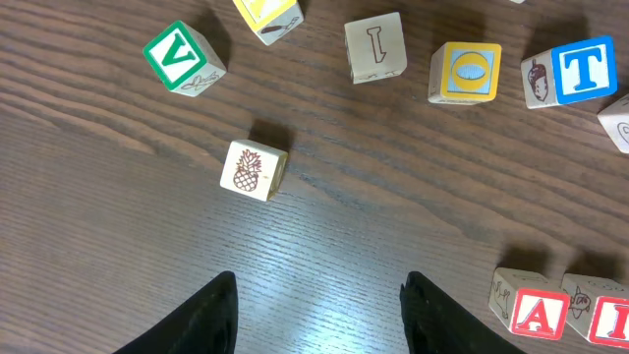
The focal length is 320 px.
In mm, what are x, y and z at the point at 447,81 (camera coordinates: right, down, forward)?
(71, -52, 173)

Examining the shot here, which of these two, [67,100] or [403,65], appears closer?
[403,65]

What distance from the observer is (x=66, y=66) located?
22.3cm

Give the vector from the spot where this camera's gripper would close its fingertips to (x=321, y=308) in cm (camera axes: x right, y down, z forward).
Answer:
(0.5, 6.1, 13.5)

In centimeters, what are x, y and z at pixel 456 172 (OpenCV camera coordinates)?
(9.1, -0.3, 20.8)

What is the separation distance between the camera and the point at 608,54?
6.43 inches

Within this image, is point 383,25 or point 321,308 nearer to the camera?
point 383,25

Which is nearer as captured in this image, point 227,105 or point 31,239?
point 227,105

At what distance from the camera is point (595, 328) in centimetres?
18.3

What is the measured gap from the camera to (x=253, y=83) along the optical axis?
0.213m

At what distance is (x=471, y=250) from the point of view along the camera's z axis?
214 mm

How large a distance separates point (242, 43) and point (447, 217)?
0.585ft

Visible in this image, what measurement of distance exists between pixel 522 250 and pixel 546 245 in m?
0.016

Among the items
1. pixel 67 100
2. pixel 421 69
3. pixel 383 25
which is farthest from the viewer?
pixel 67 100

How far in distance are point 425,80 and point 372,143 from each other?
0.167ft

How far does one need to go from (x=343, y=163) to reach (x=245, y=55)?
9.7cm

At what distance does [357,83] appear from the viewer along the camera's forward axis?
0.663 feet

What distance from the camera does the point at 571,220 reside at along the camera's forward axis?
205 mm

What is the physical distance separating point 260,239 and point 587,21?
24.6 cm

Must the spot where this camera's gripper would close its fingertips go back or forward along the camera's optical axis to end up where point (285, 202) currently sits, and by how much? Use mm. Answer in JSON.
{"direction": "forward", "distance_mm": 126}

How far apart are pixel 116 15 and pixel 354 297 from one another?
0.836 ft

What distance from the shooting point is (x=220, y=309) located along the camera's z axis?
8.1cm

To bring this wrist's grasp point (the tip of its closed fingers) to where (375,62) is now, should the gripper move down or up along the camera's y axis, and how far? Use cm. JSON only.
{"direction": "up", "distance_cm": 9.7}

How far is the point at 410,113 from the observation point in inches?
8.09

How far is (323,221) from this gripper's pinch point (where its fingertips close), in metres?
0.126

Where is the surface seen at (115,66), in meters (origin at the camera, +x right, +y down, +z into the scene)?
(-0.140, -0.077, 0.220)

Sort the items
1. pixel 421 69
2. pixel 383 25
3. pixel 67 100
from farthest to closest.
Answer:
pixel 67 100
pixel 421 69
pixel 383 25
